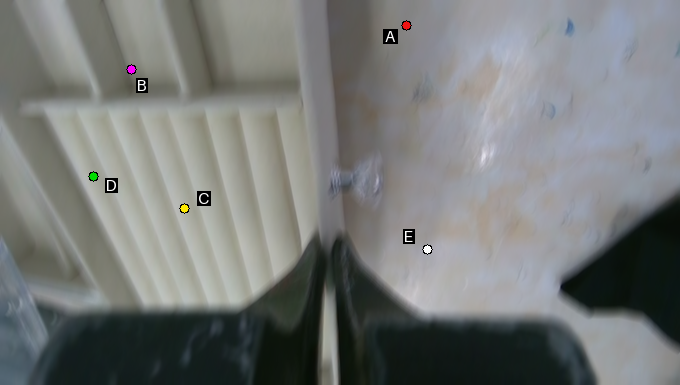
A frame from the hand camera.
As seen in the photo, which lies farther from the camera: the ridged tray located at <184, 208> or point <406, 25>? The ridged tray located at <184, 208>.
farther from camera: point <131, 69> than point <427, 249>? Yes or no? No.
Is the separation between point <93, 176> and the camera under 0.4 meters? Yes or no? Yes.
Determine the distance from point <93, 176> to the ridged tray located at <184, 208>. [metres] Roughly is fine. Roughly 0.05 meters.
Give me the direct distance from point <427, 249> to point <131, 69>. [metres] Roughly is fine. Roughly 0.18 meters.
